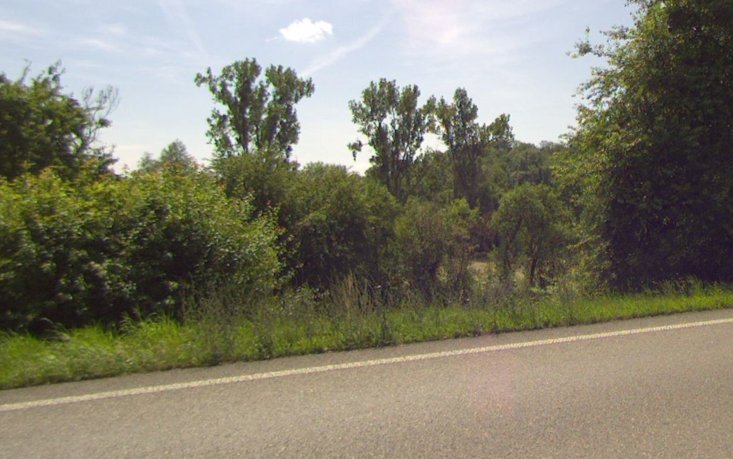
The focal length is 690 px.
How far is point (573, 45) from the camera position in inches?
458

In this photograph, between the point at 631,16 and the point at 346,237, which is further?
the point at 346,237

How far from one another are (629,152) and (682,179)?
112 centimetres

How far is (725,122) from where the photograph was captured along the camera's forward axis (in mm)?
10698

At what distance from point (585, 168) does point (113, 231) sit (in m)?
6.59

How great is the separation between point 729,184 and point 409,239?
22.0m

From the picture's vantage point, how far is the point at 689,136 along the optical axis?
417 inches

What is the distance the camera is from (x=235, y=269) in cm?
833

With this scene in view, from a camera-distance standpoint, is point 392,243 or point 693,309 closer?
point 693,309

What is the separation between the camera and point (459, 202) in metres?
33.4

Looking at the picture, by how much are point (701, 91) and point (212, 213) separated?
814 centimetres

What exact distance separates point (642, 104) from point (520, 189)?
22479 mm

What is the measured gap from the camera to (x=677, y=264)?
11.9 metres

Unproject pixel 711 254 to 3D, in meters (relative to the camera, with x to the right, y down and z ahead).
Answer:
(5.66, 0.42, 10.71)

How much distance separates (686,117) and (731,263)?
2.45m

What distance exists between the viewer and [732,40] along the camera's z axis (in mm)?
13053

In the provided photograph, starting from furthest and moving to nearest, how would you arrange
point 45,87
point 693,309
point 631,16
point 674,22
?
1. point 45,87
2. point 631,16
3. point 674,22
4. point 693,309

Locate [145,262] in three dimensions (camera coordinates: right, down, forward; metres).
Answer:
(-2.28, 0.31, 7.90)

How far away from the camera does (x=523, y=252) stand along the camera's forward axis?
34.2 metres

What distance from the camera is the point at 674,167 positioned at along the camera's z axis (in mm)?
11225

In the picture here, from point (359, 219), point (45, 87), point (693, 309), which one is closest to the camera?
point (693, 309)

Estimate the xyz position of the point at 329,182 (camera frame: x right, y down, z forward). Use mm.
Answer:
(-1518, -1989, 30737)

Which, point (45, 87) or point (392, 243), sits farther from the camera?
point (392, 243)
